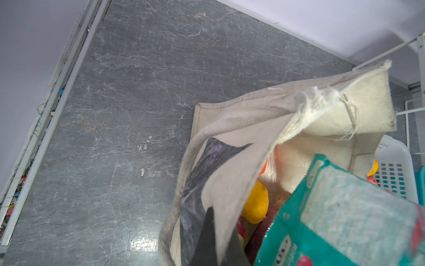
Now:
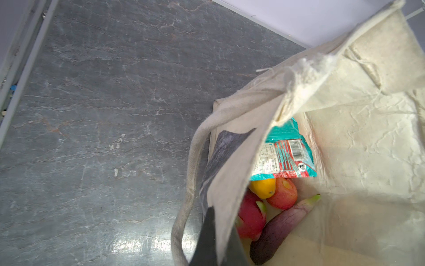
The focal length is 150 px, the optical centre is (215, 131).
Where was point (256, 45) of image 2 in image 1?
[280, 51]
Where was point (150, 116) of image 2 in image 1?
[175, 120]
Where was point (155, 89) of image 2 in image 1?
[180, 94]
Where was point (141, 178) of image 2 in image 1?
[165, 179]
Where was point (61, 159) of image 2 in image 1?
[96, 156]
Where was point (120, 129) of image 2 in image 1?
[148, 131]
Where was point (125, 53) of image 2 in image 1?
[155, 61]
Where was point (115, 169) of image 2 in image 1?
[142, 169]
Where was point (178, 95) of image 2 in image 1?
[202, 100]
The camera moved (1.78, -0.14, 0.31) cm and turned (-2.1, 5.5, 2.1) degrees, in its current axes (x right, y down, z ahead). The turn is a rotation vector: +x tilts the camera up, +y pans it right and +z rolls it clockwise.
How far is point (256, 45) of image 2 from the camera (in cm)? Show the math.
In image 1: (280, 51)
Lens distortion: small, but non-square pixels can throw off triangulation
Depth ≈ 47.3 cm
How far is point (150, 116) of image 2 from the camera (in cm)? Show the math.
In image 1: (175, 120)
Lens distortion: small
With the camera's turn undone = (175, 120) rotated by (2.1, -5.5, -2.1) degrees = (158, 116)
Parallax in x = 158 - 150 = 8 px, too small to triangulate
Depth ≈ 32.8 cm
